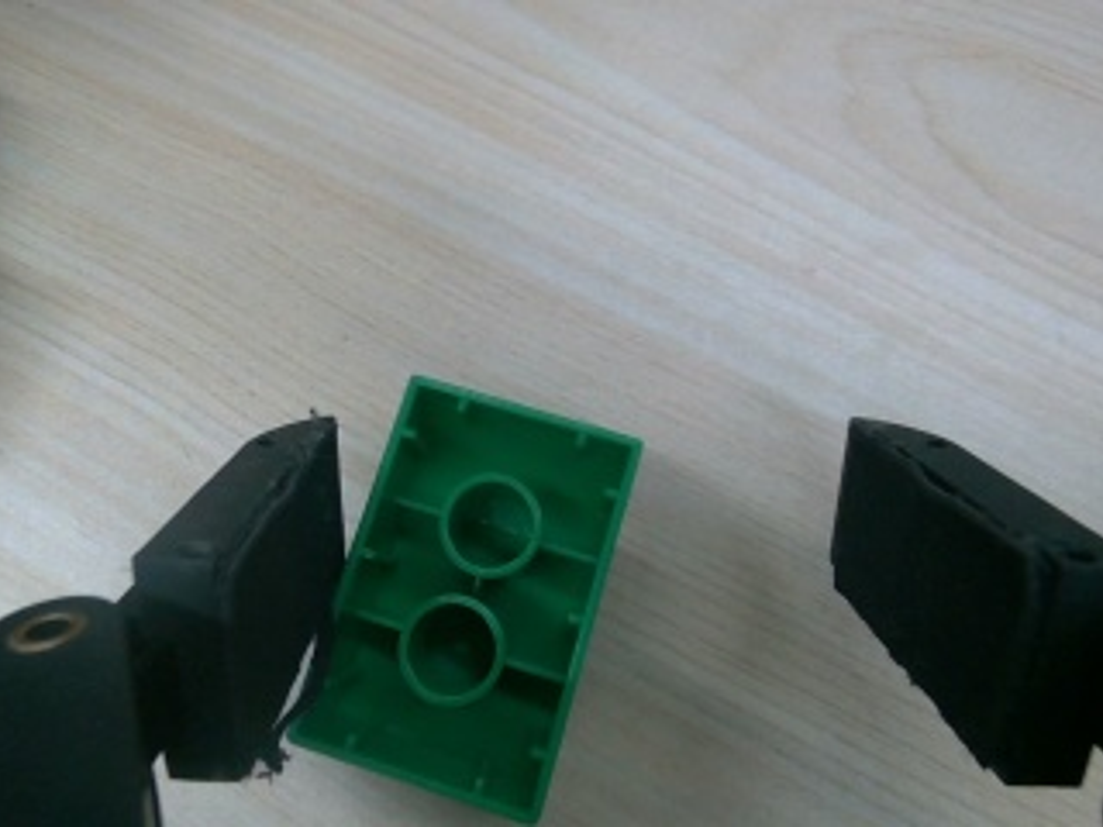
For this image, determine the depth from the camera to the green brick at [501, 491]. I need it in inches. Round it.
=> It's 3 in away.
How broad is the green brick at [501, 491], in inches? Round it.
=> roughly 1 in
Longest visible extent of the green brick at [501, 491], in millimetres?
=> About 42 mm.
